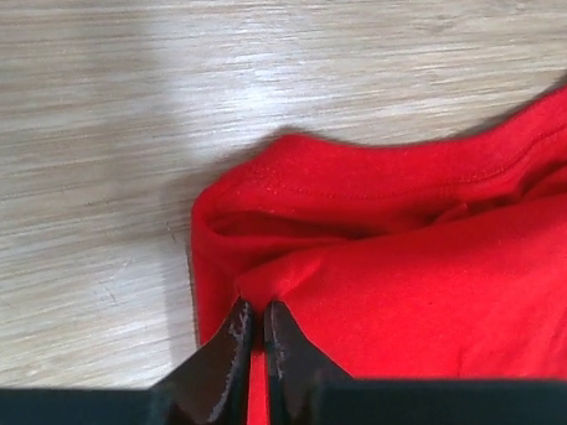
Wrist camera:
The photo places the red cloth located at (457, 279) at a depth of 195 millimeters.
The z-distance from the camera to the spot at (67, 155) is 132 millimeters.
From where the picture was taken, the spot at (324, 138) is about 165 millimeters away.
